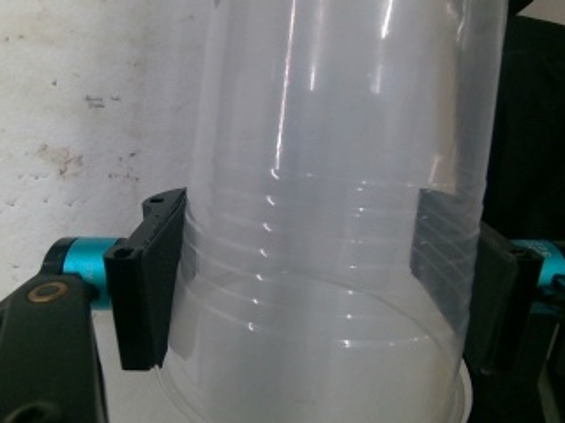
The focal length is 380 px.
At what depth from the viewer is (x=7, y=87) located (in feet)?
0.56

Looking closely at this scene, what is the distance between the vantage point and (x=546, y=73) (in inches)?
12.72

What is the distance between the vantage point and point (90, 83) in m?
0.17

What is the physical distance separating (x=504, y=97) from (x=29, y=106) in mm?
332

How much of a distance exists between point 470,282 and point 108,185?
15.0 centimetres

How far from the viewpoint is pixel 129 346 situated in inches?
3.15

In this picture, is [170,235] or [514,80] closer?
[170,235]

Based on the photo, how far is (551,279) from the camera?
0.08 meters

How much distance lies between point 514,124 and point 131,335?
0.33 m

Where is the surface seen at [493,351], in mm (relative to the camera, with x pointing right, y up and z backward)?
(46, -30, -84)

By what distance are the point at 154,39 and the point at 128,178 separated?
0.07m

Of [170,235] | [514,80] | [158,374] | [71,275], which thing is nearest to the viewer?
[71,275]

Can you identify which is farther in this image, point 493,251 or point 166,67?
point 166,67

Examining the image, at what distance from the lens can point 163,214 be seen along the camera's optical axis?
0.10 metres

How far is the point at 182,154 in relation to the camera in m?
0.17

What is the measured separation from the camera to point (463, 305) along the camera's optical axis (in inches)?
3.54

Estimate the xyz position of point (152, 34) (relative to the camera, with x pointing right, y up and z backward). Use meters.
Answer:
(-0.062, 0.084, -0.179)
